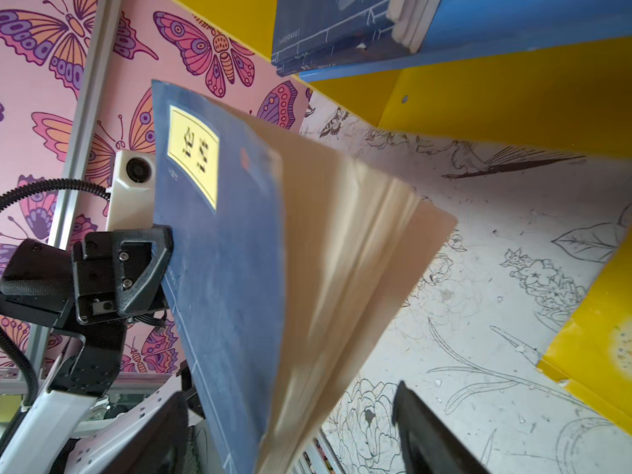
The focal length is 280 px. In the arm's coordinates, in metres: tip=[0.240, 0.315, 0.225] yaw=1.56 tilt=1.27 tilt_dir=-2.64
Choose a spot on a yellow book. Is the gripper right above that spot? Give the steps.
Yellow book: at (624, 352)
Going straight down, the gripper lands at: (552, 410)
Offset right in the picture ≈ 0.050 m
Offset up in the picture ≈ 0.027 m
Picture right, in the arm's axes = (cos(yaw), sin(yaw)) = (cos(1.56), sin(1.56)) = (0.011, 1.000)
Picture up, in the arm's axes = (-sin(yaw), cos(yaw)) = (-1.000, 0.011)
Move = offset right × picture right + offset up × picture up = 0.050 × (0.011, 1.000) + 0.027 × (-1.000, 0.011) = (-0.026, 0.050) m
Target = tip + move = (0.240, 0.315) + (-0.026, 0.050) = (0.214, 0.365) m
Length of the move = √((-0.026)² + 0.050²) = 0.056 m
Lined up (within 0.02 m)? 0.056 ≥ 0.02, so no
